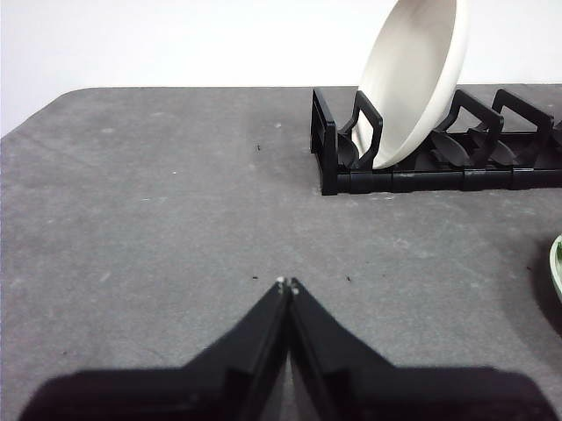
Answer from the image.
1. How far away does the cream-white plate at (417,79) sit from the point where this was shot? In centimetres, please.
I'd estimate 41.8 centimetres.
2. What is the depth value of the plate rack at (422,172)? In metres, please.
The camera is 0.421 metres from the plate rack at (422,172).
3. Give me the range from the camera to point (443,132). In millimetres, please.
Looks like 491 millimetres.
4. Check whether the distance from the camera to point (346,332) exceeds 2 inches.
Yes.
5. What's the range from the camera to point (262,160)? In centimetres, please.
It's 48.3 centimetres away.
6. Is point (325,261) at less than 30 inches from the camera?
Yes.
